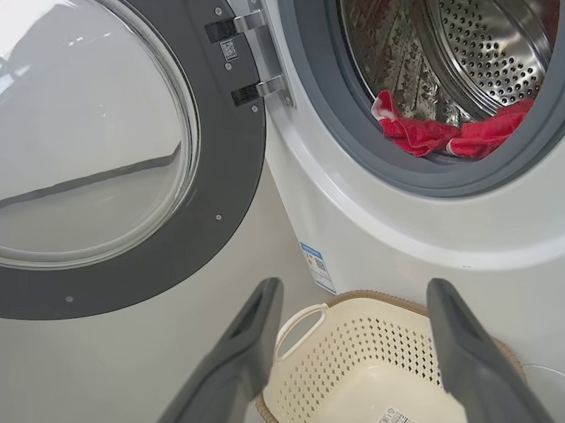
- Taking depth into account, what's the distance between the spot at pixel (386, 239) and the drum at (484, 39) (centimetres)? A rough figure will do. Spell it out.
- thirty-six centimetres
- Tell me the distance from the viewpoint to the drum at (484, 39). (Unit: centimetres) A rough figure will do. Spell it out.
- fifty-one centimetres
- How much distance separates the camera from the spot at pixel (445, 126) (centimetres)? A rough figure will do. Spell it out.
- forty-one centimetres
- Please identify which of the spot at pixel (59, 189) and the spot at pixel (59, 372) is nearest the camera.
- the spot at pixel (59, 189)
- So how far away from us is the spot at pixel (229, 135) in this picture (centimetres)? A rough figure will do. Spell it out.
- forty-six centimetres
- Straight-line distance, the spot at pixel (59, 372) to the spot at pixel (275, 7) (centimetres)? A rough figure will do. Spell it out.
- seventy centimetres
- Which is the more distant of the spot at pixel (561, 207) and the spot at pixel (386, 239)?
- the spot at pixel (386, 239)
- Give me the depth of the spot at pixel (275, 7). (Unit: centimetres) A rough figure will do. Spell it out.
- forty-one centimetres
